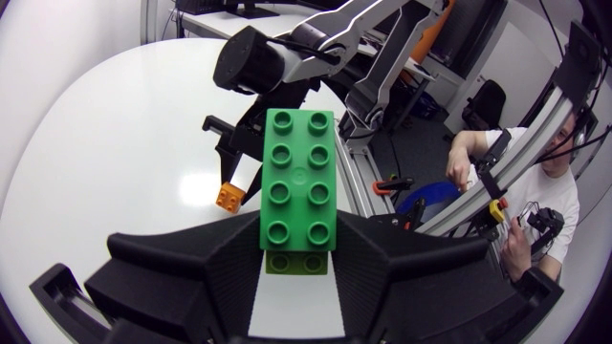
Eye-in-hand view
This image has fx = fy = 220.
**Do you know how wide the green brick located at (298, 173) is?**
0.032 meters

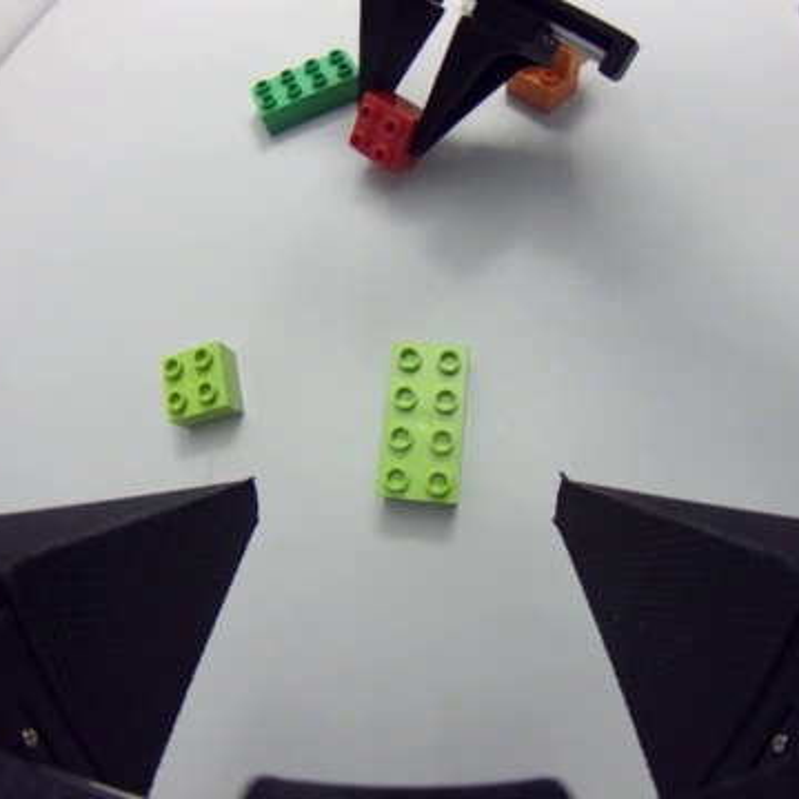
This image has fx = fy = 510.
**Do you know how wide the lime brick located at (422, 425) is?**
0.030 meters

